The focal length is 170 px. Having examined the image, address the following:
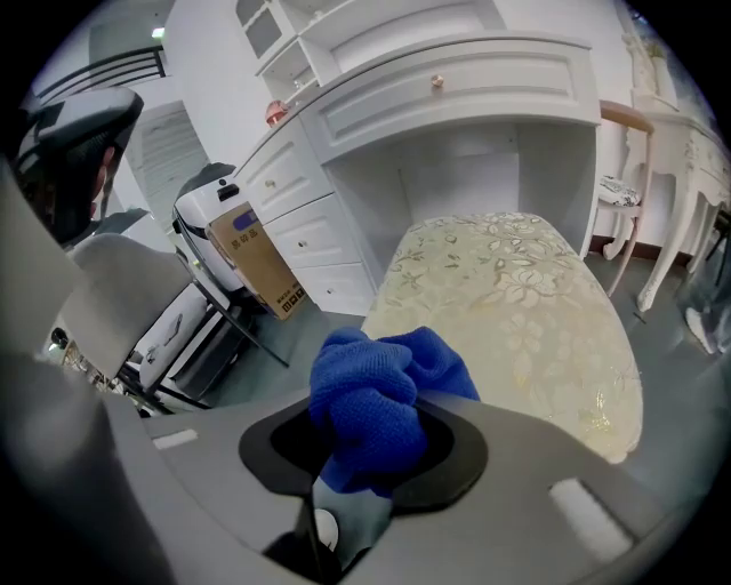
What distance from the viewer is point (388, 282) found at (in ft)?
0.653

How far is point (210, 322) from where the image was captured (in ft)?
2.509

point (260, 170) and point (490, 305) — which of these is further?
point (260, 170)

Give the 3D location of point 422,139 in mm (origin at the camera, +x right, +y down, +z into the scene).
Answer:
(261, -741, 632)

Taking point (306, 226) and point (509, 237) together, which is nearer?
point (509, 237)

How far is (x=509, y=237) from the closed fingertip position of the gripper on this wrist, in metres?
0.238

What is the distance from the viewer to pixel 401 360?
0.083m

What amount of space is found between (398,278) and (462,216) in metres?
0.182

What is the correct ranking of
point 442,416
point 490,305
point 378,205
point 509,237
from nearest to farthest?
point 442,416 < point 490,305 < point 509,237 < point 378,205

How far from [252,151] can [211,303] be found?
0.556m

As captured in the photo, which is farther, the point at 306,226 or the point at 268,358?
the point at 268,358

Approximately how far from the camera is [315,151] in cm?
33.7

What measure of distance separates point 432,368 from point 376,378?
0.148 feet

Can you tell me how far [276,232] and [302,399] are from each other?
2.235 ft

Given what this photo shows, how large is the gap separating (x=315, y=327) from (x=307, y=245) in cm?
43.7

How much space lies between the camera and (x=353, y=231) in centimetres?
48.7

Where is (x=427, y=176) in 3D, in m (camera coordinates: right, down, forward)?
(0.310, -0.610, 0.749)

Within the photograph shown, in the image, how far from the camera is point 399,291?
17.8cm

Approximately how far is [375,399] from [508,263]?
184mm

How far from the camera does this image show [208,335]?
74.6cm

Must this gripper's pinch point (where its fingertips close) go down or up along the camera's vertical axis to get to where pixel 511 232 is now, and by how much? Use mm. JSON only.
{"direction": "up", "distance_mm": 137}

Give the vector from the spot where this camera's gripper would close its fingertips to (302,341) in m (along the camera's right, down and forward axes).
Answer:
(-0.318, 0.173, 0.712)

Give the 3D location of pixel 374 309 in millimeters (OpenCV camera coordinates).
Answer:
(7, 14, 180)

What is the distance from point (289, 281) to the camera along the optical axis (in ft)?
3.344

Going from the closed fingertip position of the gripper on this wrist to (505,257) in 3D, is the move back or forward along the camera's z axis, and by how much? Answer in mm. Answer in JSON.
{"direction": "forward", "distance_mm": 49}

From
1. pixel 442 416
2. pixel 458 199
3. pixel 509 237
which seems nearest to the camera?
pixel 442 416

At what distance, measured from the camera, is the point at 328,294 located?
29.92 inches
